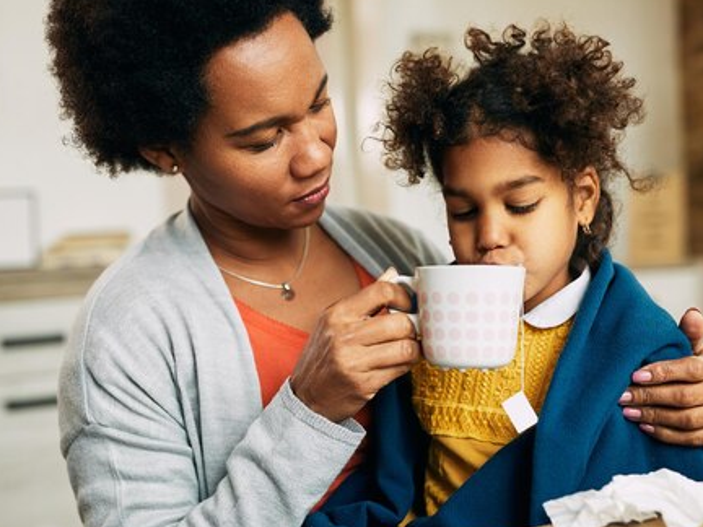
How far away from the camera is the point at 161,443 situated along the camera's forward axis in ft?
3.76

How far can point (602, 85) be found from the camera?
4.22 feet

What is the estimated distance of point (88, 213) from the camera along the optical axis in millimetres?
3394

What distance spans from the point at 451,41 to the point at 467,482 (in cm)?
341

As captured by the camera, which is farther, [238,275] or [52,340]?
[52,340]

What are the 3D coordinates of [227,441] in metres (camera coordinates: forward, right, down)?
(1.21, -0.17, 0.24)

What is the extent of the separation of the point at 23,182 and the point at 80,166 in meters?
0.21

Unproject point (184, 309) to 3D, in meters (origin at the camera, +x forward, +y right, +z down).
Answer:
(1.22, -0.23, 0.06)

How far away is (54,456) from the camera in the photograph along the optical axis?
2683 millimetres

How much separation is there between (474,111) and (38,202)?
2.45m

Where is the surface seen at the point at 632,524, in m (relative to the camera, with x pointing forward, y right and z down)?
(0.77, 0.24, 0.23)

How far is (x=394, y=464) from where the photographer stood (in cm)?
119

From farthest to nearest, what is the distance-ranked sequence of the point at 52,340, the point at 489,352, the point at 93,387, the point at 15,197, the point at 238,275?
the point at 15,197, the point at 52,340, the point at 238,275, the point at 93,387, the point at 489,352

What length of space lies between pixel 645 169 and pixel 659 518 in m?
4.08

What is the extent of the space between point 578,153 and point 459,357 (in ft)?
1.49

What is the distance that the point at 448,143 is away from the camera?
126 cm

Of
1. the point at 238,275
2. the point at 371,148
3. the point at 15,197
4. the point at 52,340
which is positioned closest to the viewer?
the point at 238,275

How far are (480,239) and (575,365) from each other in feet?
0.70

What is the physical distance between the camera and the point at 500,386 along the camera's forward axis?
1.19 m

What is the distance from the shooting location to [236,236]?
137cm

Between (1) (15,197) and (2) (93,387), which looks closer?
(2) (93,387)

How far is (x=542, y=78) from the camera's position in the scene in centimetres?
125
